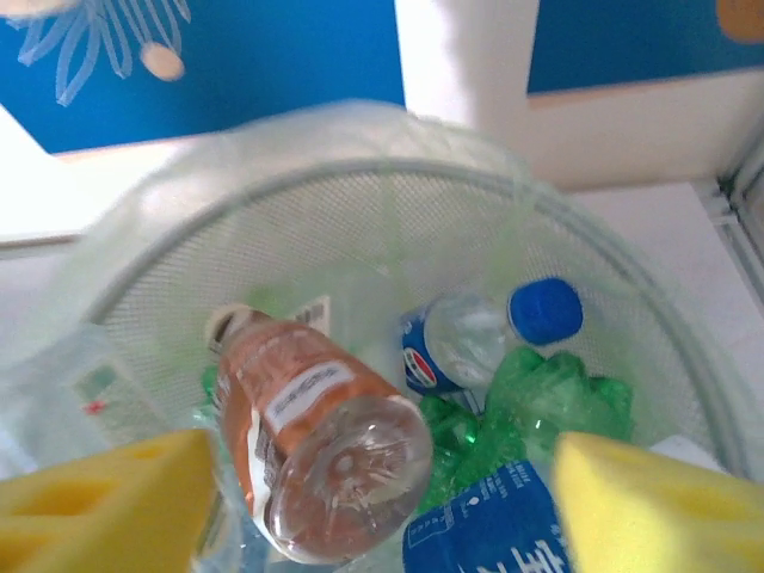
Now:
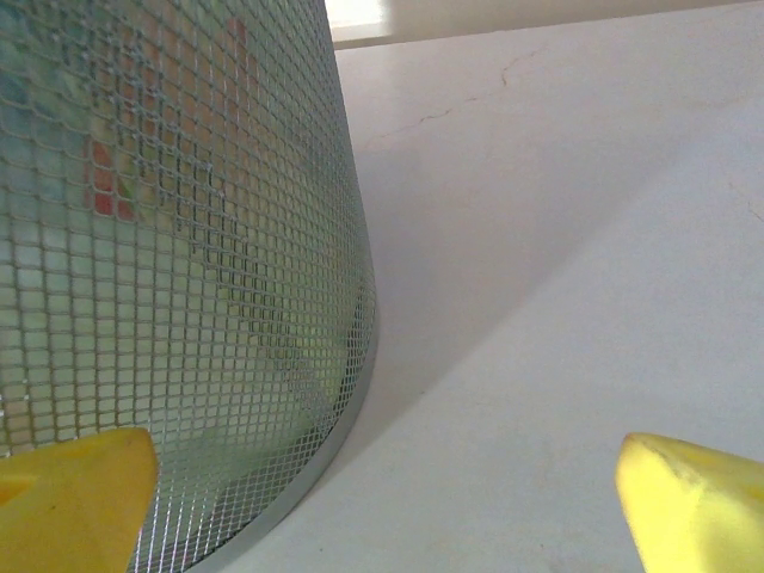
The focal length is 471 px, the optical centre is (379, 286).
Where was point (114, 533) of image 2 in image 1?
on the gripper
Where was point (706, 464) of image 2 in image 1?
on the gripper
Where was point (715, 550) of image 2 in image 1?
on the gripper
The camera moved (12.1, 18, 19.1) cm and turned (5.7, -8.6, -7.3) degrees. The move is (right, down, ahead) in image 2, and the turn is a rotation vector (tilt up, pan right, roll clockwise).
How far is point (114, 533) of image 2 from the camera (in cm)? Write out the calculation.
Match in image 1: it moves with the camera, so can't triangulate
Estimated depth ≈ 8.2 cm
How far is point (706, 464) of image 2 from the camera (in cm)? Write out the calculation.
Match in image 1: it moves with the camera, so can't triangulate
Estimated depth ≈ 7.6 cm
